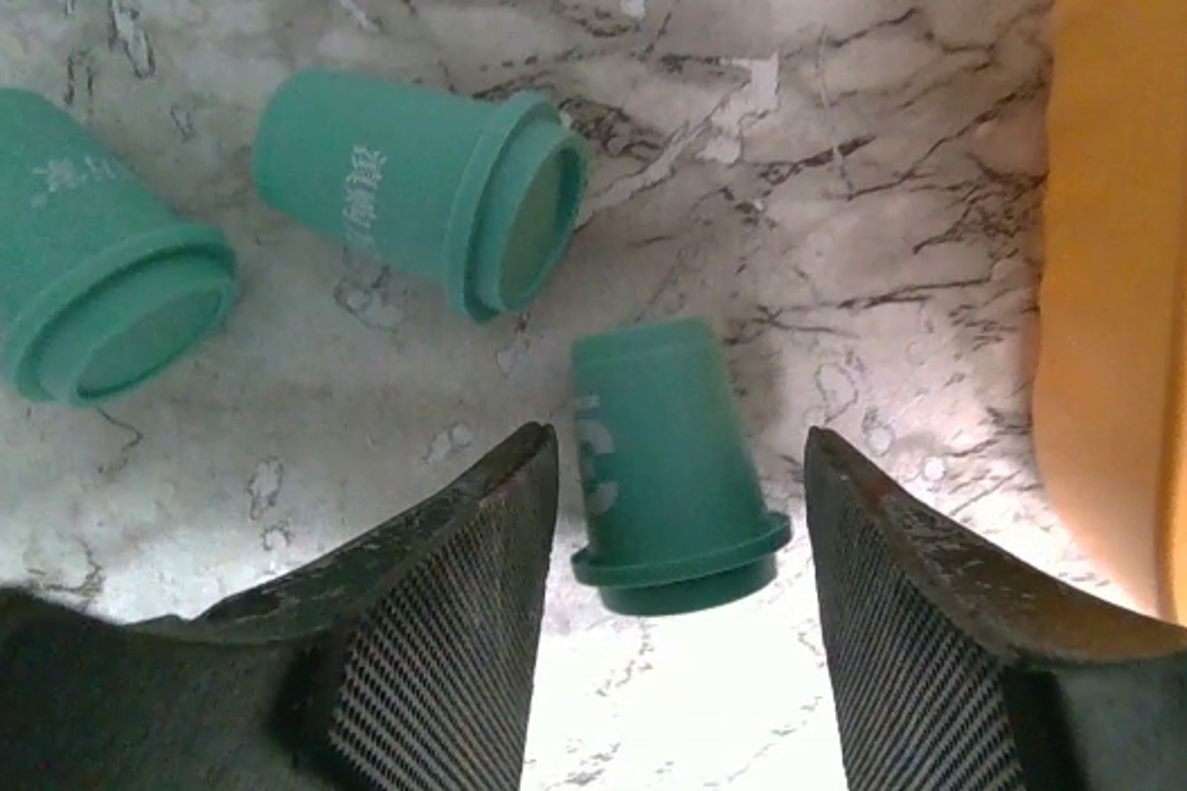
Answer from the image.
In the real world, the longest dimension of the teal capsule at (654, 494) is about 4 cm.
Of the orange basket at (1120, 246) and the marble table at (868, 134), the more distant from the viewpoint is the marble table.
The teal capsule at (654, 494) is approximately 3 cm in width.
